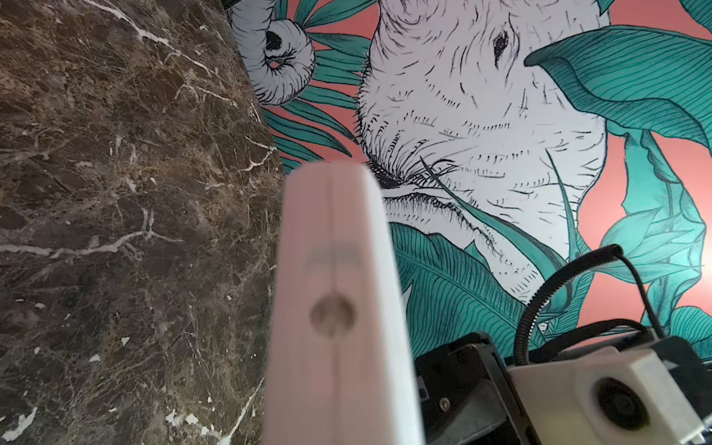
Q: In this picture, how far from the camera is the spot at 294,61? [inches] Number only.
A: 29.9
Q: Need to know the nearer one: the spot at 10,66 or the spot at 343,104.
A: spot at 10,66
Q: Ranking the spot at 251,208 and the spot at 290,328 by distance from the camera, which comes out farther?
A: spot at 251,208
Q: How far away does the spot at 120,328 sit from the point where this was shot? [inches] Number only.
A: 11.6
Q: Estimate the real-world distance between the spot at 251,208 and the spot at 294,61. [inches] Number only.
A: 14.4
Q: Is the spot at 179,422 more than 7 inches from where the picture was taken? (yes/no)
A: yes
